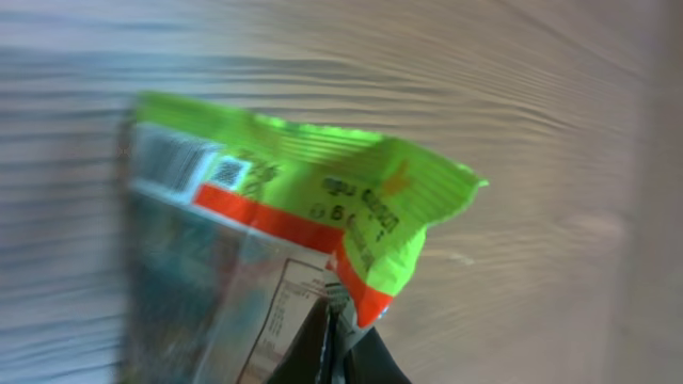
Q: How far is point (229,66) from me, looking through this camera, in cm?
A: approximately 17.4 centimeters
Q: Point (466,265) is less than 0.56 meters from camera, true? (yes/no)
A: yes
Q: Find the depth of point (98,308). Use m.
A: approximately 0.152 meters
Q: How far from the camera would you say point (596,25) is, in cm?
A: approximately 43.1 centimeters
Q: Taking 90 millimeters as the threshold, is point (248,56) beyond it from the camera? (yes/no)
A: yes
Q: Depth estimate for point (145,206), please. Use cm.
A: approximately 15.8 centimeters
